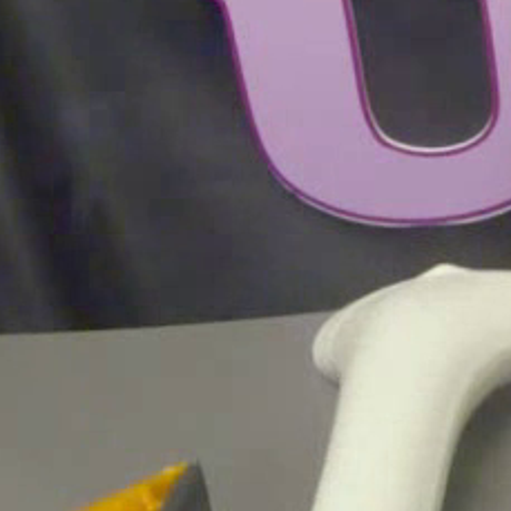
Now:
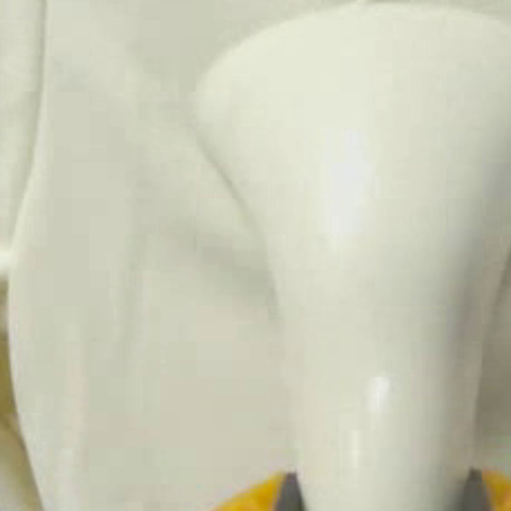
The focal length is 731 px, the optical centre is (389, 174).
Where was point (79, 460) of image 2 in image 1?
out of view
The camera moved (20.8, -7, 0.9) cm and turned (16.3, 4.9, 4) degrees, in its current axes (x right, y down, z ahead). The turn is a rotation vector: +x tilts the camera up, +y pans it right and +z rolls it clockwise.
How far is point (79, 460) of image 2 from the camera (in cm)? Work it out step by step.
In image 1: out of view, so can't triangulate
Estimated depth ~ 18.8 cm
